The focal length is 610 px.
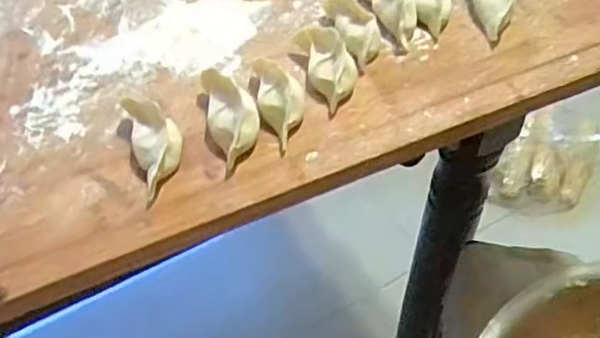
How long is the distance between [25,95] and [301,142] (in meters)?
0.182

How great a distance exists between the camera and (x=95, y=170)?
0.347 meters

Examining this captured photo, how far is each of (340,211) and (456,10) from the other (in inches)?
30.69

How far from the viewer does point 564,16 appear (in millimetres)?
434

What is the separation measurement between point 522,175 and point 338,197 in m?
0.383

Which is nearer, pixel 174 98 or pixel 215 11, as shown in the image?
pixel 174 98

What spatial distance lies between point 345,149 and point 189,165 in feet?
0.297

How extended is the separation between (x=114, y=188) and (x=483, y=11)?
27.1 cm

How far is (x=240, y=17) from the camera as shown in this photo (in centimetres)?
43.6

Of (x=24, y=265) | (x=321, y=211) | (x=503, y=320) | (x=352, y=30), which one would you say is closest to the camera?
(x=24, y=265)

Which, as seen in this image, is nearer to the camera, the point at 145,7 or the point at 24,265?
the point at 24,265

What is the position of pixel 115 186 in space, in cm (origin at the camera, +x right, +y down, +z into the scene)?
(-10.3, 1.0, 33.8)

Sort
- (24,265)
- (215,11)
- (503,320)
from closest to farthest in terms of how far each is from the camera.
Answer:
(24,265), (215,11), (503,320)

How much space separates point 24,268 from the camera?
309mm

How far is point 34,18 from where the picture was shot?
1.450 feet

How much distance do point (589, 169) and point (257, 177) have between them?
109.5cm

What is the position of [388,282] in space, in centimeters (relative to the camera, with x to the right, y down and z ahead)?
(18.0, 23.1, 123.4)

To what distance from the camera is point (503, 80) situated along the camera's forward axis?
392 millimetres

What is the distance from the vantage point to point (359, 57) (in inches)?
15.67

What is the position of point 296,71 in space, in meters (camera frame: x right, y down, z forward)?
(-0.002, -0.065, 0.402)

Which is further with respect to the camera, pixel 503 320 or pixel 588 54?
pixel 503 320

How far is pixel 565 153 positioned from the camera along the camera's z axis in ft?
4.049

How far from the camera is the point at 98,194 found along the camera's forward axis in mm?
334
